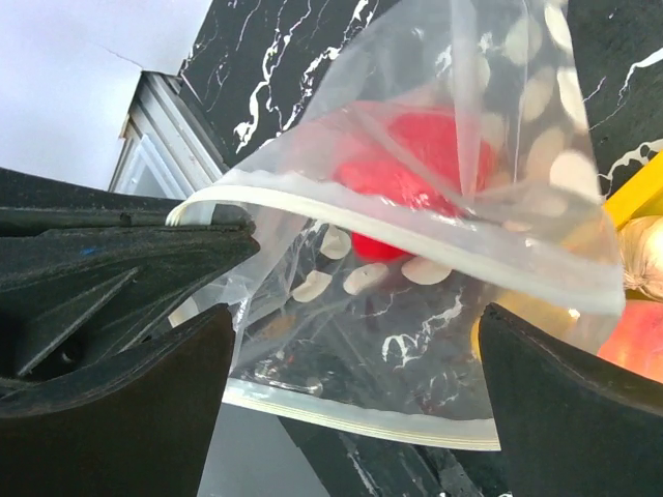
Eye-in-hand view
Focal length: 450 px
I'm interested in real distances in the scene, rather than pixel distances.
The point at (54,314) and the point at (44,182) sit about 0.04 m from each other.
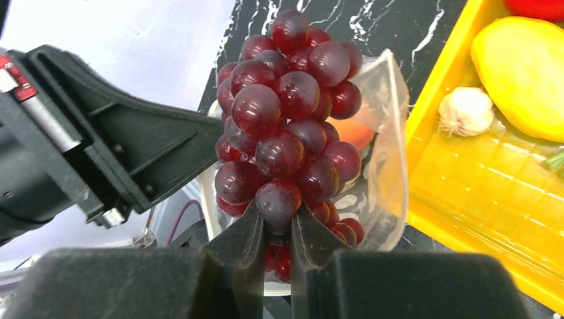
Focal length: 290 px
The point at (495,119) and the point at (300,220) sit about 0.28 m from each other.
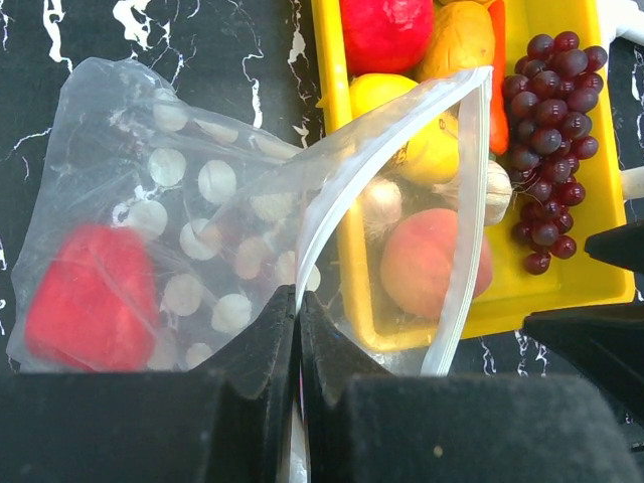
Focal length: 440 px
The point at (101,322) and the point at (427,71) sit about 0.30 m from each other.
